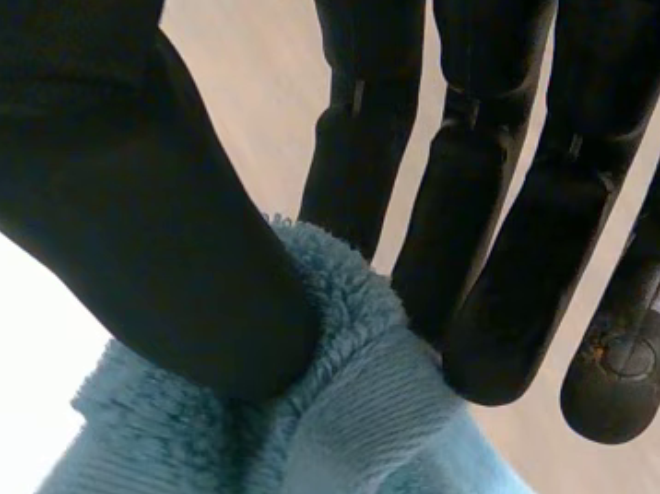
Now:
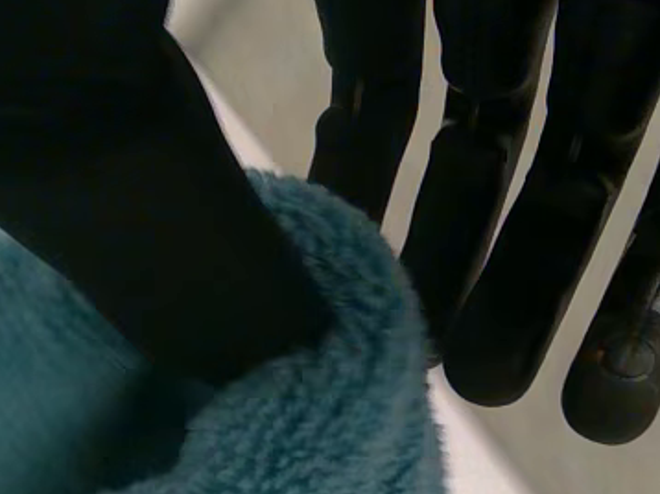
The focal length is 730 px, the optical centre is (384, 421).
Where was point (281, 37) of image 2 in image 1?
out of view
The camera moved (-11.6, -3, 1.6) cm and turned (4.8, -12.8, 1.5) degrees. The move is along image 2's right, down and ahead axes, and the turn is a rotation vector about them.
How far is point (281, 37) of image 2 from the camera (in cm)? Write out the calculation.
Same point in image 1: out of view, so can't triangulate
Estimated depth ≈ 78.2 cm
